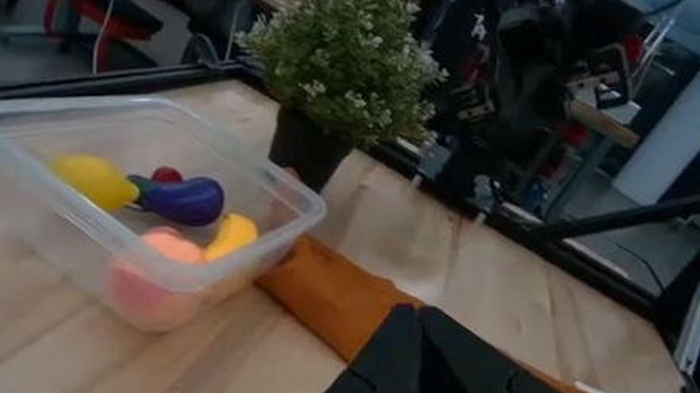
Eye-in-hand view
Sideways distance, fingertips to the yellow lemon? left 7.3 in
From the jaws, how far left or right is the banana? left 4.3 in
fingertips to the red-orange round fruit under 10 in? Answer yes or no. yes
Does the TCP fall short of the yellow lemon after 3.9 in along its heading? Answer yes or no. yes
